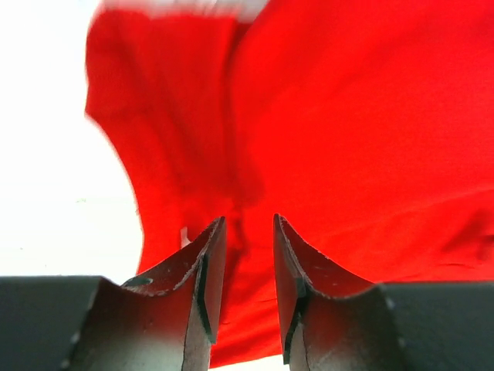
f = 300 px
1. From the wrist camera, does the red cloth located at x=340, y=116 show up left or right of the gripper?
right
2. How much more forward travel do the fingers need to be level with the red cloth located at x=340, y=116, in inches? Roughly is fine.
2 inches
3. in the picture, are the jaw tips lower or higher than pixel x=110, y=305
higher
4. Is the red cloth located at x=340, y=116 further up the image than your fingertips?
yes
